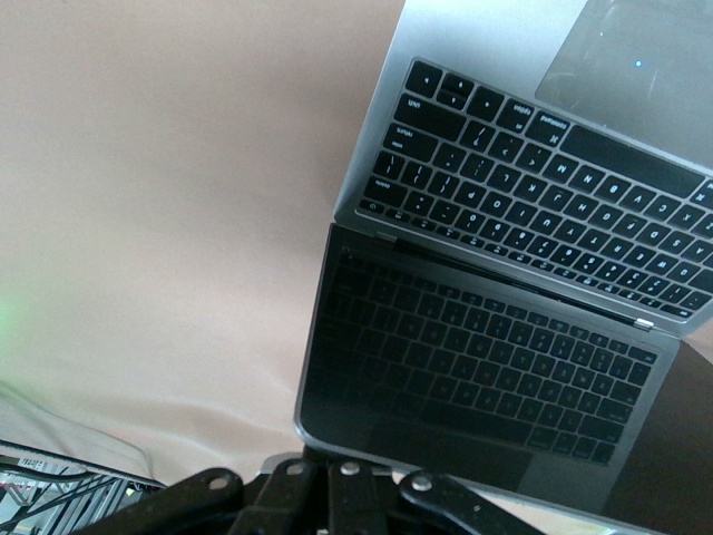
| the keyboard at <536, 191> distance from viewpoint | 0.28 m |
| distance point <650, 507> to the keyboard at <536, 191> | 0.18 m |
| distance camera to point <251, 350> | 0.41 m |
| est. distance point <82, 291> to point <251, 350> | 0.15 m |
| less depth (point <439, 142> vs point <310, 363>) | point <310, 363> |
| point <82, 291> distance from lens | 0.37 m |
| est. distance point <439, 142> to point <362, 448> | 0.18 m |
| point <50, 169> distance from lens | 0.30 m |
